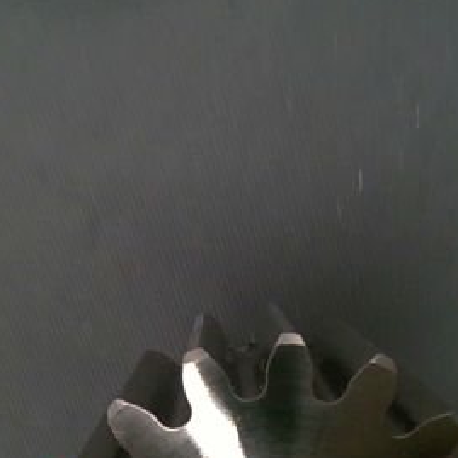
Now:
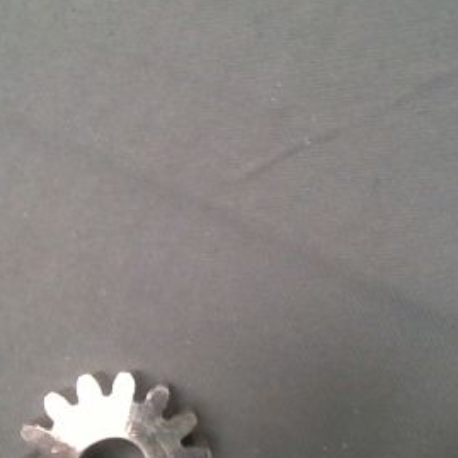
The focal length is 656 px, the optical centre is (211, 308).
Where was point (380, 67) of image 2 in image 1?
out of view
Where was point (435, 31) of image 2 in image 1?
out of view
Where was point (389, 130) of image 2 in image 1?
out of view
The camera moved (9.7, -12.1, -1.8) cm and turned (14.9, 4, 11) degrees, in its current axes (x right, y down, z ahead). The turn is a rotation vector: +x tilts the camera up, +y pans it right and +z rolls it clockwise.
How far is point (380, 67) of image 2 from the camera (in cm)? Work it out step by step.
Match in image 1: out of view, so can't triangulate
Depth: about 16.7 cm
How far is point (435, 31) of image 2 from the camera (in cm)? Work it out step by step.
Match in image 1: out of view, so can't triangulate
Depth: about 16.7 cm
